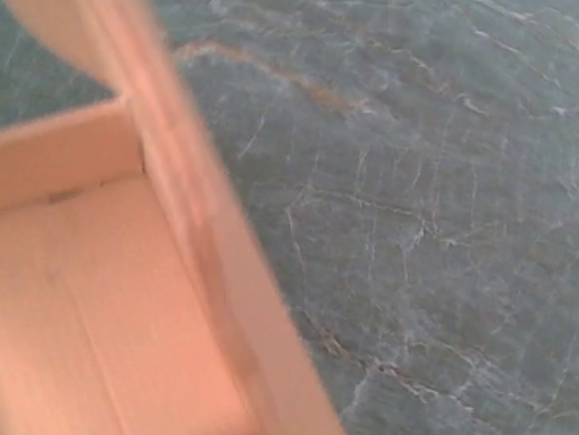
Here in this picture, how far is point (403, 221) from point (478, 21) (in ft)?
0.383

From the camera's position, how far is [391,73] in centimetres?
28.2

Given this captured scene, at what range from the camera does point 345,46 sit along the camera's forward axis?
0.940ft

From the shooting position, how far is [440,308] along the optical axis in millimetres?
237

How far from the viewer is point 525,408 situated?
0.728 ft

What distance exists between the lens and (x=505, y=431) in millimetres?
218

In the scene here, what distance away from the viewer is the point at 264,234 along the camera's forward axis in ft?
0.808

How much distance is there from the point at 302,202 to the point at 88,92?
3.93 inches

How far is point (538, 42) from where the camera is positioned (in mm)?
296

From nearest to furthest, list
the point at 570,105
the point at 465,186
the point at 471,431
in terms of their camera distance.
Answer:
the point at 471,431 → the point at 465,186 → the point at 570,105

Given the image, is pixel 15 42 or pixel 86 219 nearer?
pixel 86 219

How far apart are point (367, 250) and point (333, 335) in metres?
0.038

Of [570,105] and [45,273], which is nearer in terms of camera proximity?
[45,273]

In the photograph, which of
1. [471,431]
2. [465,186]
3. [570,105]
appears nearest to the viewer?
[471,431]

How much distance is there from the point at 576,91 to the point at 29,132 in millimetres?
235

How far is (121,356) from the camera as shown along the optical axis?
0.218m

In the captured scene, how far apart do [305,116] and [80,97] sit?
0.093 meters

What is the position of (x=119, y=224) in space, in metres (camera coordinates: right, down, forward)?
(-0.062, 0.003, 0.237)

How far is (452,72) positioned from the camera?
0.285m

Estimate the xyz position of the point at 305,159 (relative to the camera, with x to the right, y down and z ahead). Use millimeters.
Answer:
(7, -24, 261)

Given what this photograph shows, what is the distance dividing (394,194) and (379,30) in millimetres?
85

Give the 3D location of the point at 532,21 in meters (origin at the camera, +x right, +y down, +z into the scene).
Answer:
(0.120, -0.097, 0.301)

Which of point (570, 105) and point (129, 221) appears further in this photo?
point (570, 105)
